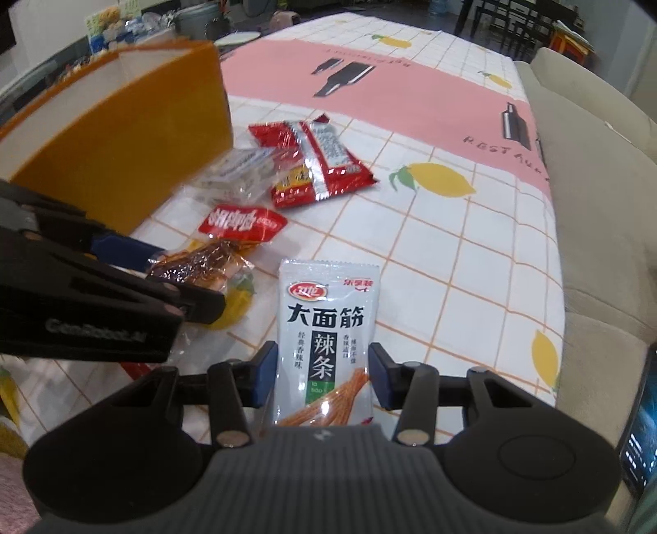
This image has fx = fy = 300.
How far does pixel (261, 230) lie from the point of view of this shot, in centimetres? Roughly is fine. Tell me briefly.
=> The z-distance from the camera to pixel (261, 230) is 18 cm.
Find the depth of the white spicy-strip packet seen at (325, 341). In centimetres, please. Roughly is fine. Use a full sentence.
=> The estimated depth of the white spicy-strip packet seen at (325, 341) from the camera is 14 cm.
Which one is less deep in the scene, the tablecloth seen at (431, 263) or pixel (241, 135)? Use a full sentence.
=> Of pixel (241, 135) and the tablecloth seen at (431, 263), the one nearer the lens is the tablecloth seen at (431, 263).
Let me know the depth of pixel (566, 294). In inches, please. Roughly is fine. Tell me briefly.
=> The depth of pixel (566, 294) is 9 in.
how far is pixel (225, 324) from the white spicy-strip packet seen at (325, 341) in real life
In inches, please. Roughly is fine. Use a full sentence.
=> A straight line from the white spicy-strip packet seen at (325, 341) to pixel (225, 324) would be 3 in long.
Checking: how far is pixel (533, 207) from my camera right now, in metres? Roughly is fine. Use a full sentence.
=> From where the picture was taken, pixel (533, 207) is about 0.25 m away.
